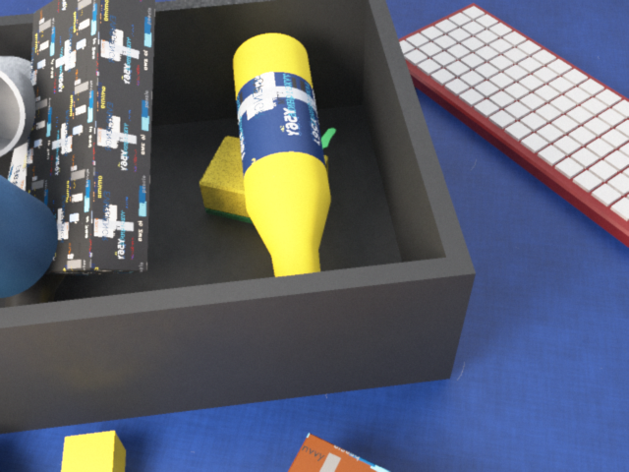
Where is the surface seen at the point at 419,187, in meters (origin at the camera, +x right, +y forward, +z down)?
(0.067, 0.453, -0.031)

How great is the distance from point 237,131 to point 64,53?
205mm

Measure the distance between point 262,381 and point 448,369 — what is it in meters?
0.124

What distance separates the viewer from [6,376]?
41.6cm

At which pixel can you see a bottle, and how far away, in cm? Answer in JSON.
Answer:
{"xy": [281, 150], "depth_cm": 49.0}

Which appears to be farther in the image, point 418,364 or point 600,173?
point 600,173

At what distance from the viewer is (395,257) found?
1.804ft

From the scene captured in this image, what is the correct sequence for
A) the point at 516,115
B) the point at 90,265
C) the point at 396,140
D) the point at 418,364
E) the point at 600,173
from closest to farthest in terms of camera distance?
the point at 90,265
the point at 418,364
the point at 396,140
the point at 600,173
the point at 516,115

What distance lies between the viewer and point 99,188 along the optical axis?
43.0 cm

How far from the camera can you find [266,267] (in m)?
0.547

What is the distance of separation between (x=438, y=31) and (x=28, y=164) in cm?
41.8

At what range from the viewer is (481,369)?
490 millimetres

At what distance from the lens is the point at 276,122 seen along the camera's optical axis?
19.81 inches

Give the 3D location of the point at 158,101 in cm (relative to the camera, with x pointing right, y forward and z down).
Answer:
(-13.8, 63.4, -11.9)

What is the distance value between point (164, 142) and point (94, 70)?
205 millimetres

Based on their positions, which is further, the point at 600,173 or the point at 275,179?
the point at 600,173

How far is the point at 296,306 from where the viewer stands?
0.397m

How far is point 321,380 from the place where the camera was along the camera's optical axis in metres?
0.465
